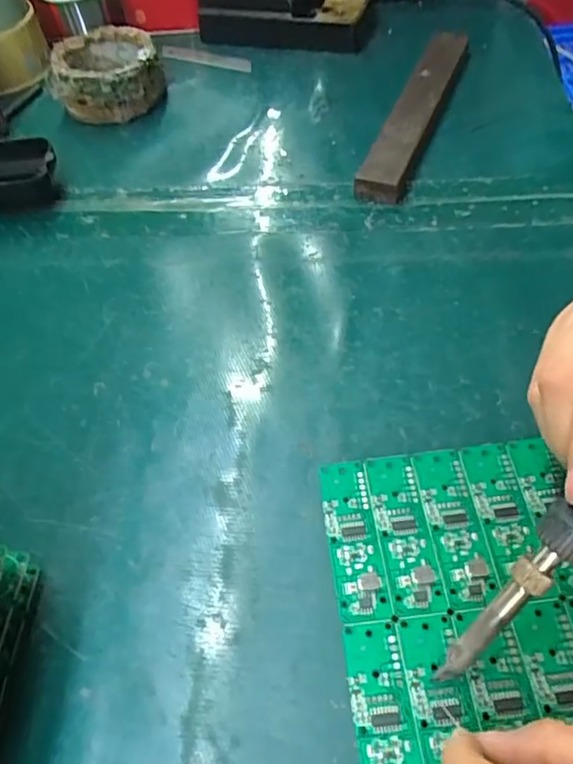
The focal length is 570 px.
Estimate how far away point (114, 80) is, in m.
0.449
